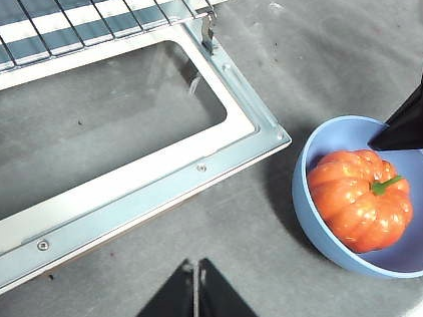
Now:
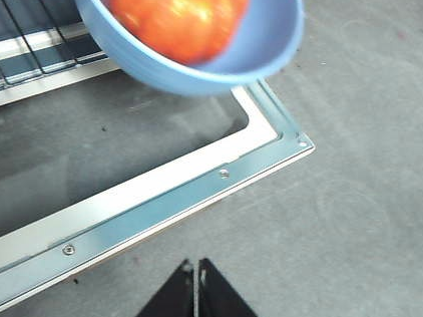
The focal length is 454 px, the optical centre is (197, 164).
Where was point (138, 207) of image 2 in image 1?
[115, 201]
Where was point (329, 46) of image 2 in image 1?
[306, 40]
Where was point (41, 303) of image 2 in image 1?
[16, 300]
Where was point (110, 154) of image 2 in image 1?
[86, 148]
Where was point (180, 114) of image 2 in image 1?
[158, 108]
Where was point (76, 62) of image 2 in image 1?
[50, 54]
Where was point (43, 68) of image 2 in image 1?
[16, 60]
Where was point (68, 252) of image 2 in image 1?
[43, 247]
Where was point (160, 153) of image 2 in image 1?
[138, 147]
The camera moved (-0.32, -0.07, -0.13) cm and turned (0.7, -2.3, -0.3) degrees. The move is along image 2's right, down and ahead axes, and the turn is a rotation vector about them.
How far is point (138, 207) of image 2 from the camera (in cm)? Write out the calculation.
Same point in image 1: (115, 201)
Lens distortion: small
Without the rotation = (115, 201) rotated by (-0.7, 2.3, 0.3) degrees = (133, 206)
Shift in x = 133 - 138 = -5 px, too small to triangulate
Depth ≈ 30.2 cm
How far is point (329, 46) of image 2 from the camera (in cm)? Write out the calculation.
Same point in image 1: (306, 40)
Lens distortion: small
Without the rotation = (306, 40) rotated by (-0.7, 2.3, 0.3) degrees = (326, 45)
Shift in x = 326 - 329 = -3 px, too small to triangulate
Depth ≈ 48.9 cm
